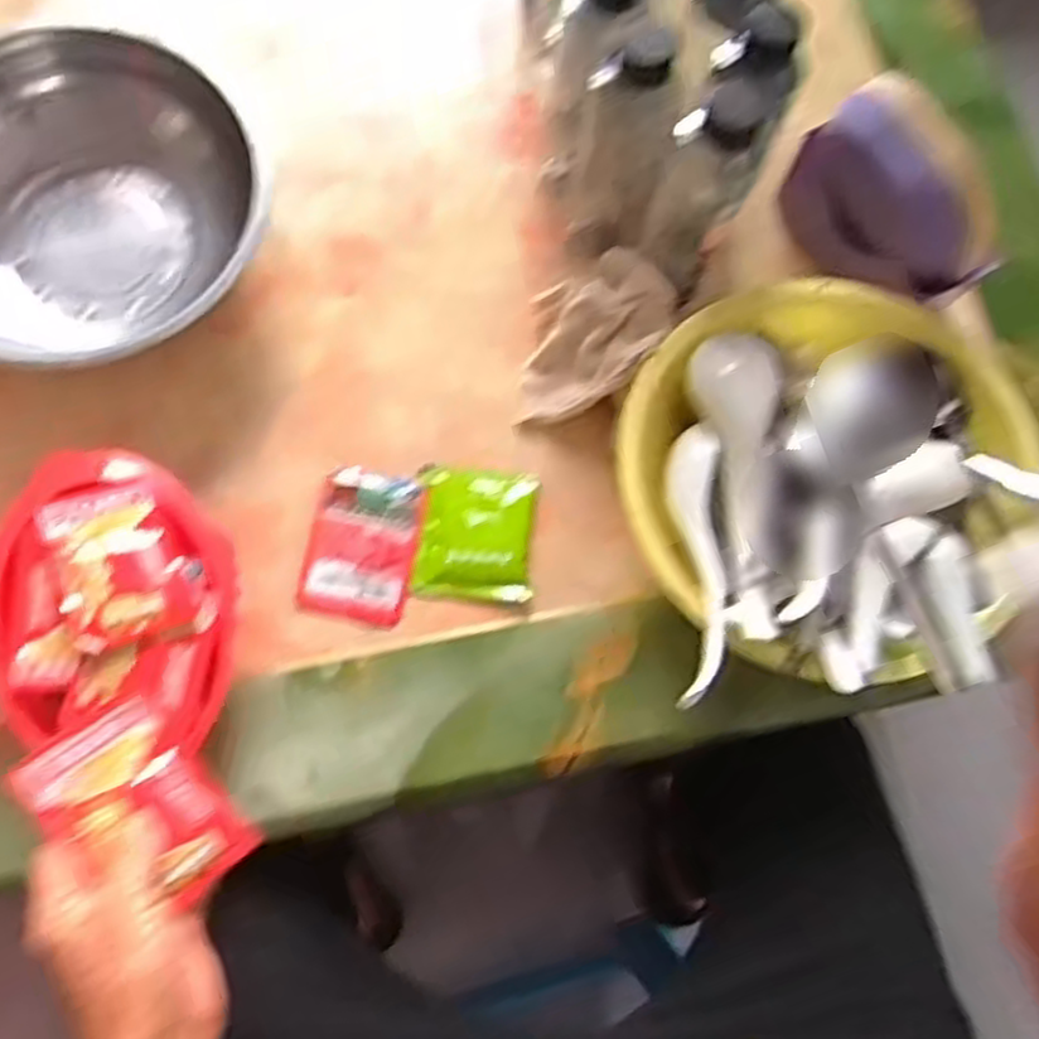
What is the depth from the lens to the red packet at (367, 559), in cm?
59.7
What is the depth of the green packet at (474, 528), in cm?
59.7
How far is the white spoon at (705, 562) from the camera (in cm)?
52.6
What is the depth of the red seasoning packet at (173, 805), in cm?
43.5
